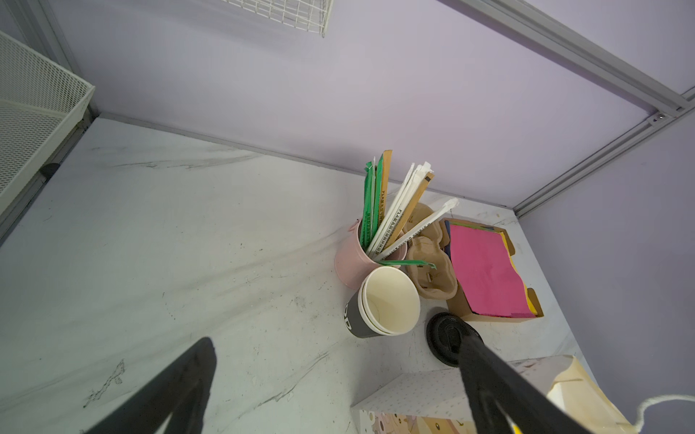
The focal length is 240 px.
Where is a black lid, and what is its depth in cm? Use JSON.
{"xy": [447, 329], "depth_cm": 46.4}
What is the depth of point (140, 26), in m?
0.389
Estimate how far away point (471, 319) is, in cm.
50.3
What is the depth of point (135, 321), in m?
0.333
